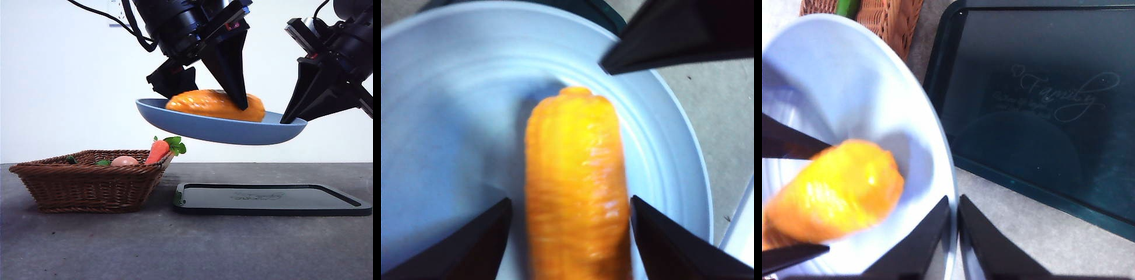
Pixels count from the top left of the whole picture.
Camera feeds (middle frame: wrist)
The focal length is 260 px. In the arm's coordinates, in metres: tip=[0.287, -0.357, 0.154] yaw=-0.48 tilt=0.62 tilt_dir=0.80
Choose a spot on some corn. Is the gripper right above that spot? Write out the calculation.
Corn: at (577, 186)
Going straight down, the gripper lands at: (574, 204)
Error right in the picture ≈ -0.004 m
Error up in the picture ≈ 0.006 m
Picture right, in the arm's axes = (cos(yaw), sin(yaw)) = (cos(-0.48), sin(-0.48)) = (0.887, -0.462)
Picture up, in the arm's axes = (-sin(yaw), cos(yaw)) = (0.462, 0.887)
Move = error right × picture right + error up × picture up = -0.004 × (0.887, -0.462) + 0.006 × (0.462, 0.887) = (-0.001, 0.007) m
Target = tip + move = (0.287, -0.357) + (-0.001, 0.007) = (0.286, -0.350) m
Length of the move = √((-0.001)² + 0.007²) = 0.007 m
Lined up (within 0.02 m)? 0.007 < 0.02, so yes
